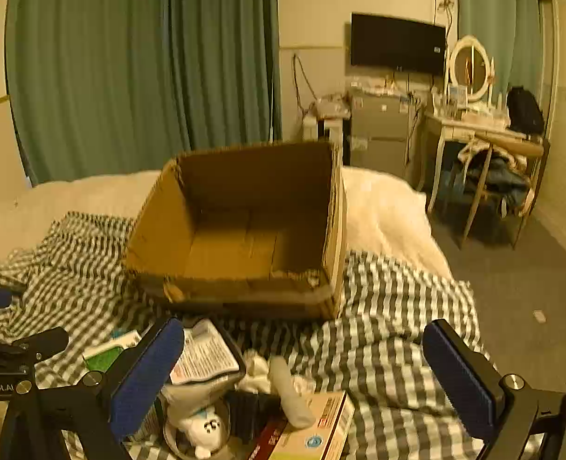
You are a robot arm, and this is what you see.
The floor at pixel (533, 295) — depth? 1059 millimetres.
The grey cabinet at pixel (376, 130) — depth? 1681 millimetres.
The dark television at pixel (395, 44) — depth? 1602 millimetres.
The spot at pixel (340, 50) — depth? 1754 millimetres.
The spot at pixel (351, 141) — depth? 1742 millimetres.
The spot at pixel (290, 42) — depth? 1796 millimetres.
